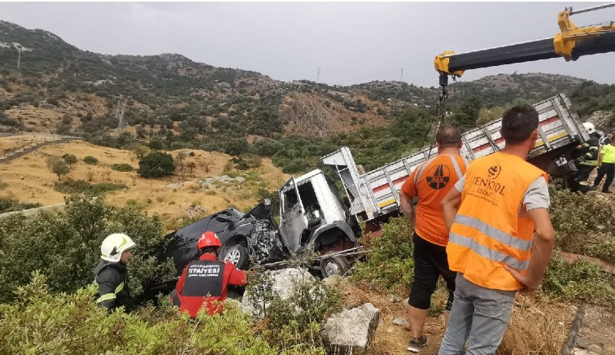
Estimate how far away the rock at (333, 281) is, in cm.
491.6
